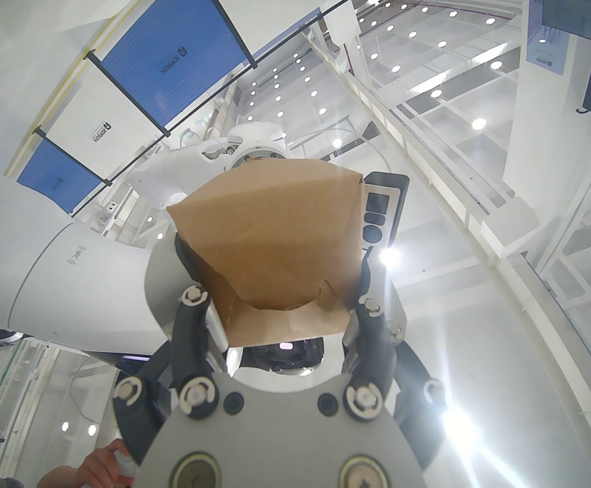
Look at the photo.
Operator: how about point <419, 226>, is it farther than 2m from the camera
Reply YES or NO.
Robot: YES
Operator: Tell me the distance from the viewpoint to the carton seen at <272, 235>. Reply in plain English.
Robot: 0.09m or so.
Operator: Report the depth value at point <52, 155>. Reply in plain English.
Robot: 2.99m or so.
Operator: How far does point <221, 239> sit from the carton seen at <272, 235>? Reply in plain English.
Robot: I'd say 0.02m.
